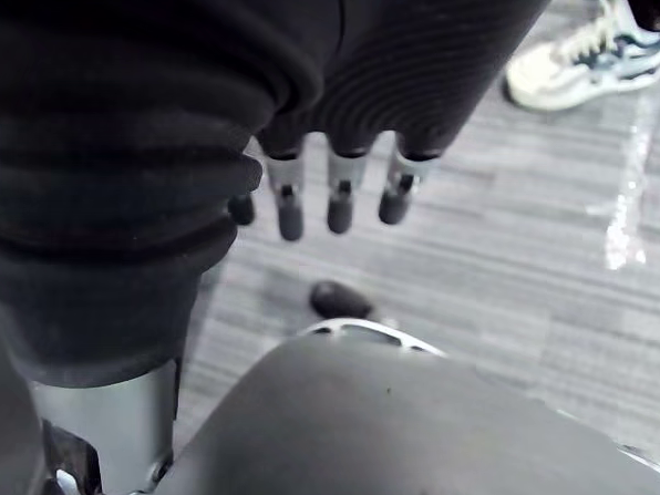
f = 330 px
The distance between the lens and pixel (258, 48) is 4.8 centimetres.
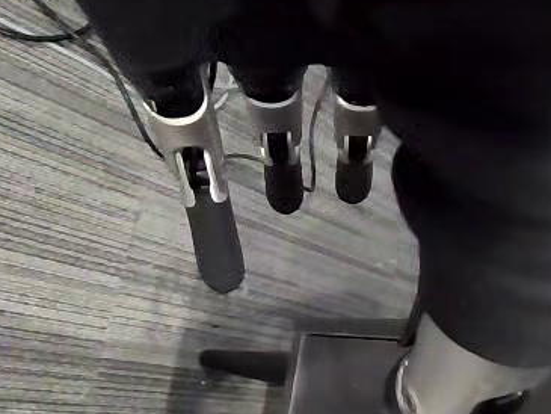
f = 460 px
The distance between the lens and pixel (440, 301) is 7.0 centimetres.
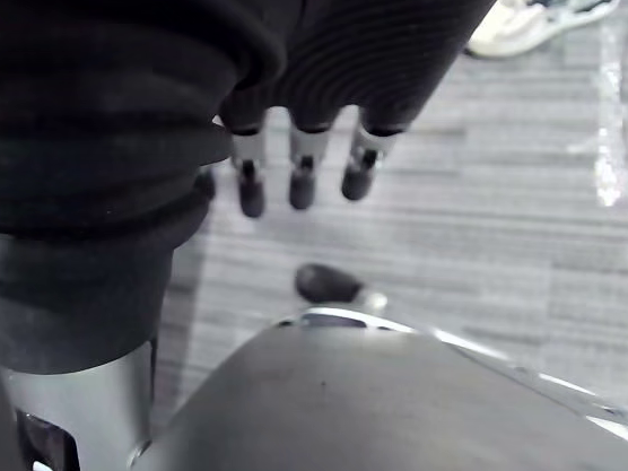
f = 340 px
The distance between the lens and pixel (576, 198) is 53.8 centimetres.
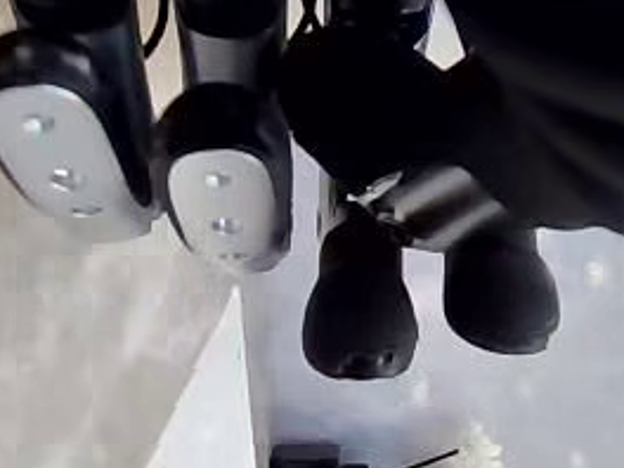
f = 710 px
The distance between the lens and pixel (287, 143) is 10.3 centimetres.
